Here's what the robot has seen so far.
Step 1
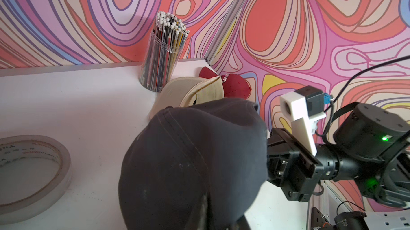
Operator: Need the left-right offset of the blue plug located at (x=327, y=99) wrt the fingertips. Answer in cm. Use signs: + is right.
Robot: 15.0
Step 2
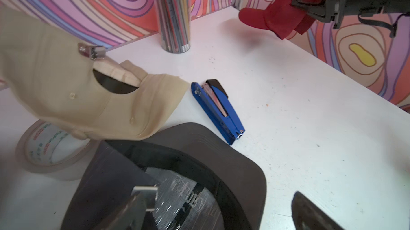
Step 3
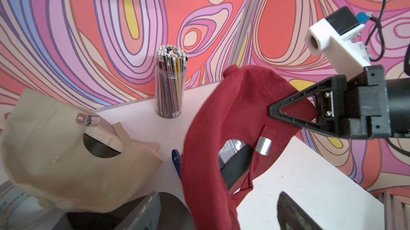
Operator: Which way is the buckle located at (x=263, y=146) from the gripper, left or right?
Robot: right
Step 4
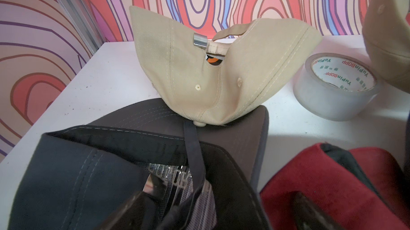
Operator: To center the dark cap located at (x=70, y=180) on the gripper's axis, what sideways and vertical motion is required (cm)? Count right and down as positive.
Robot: (-10.2, -0.2)
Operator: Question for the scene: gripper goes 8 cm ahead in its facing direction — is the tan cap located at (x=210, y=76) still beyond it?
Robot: Yes.
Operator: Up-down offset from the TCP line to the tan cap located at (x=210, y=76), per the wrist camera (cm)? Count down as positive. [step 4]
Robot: -3.8
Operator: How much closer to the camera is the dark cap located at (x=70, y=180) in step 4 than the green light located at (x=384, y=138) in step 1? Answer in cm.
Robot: 9.3
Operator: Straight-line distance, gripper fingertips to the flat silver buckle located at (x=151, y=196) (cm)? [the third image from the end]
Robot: 6.8
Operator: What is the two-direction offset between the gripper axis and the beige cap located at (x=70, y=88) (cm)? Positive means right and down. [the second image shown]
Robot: (-20.4, -2.5)
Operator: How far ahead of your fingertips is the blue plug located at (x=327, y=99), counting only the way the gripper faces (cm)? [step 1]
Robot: 12.7
